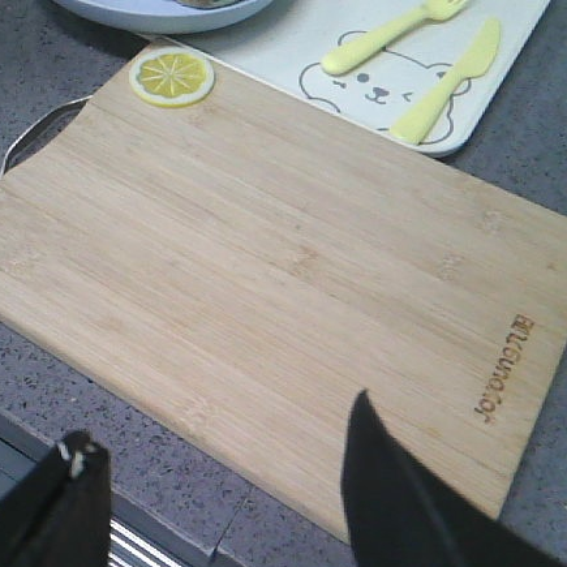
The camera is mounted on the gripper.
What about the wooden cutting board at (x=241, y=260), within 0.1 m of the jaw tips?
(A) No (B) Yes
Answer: A
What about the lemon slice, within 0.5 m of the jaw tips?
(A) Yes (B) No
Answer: A
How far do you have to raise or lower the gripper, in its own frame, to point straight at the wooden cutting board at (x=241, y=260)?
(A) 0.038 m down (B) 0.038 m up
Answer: A
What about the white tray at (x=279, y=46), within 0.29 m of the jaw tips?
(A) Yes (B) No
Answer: B
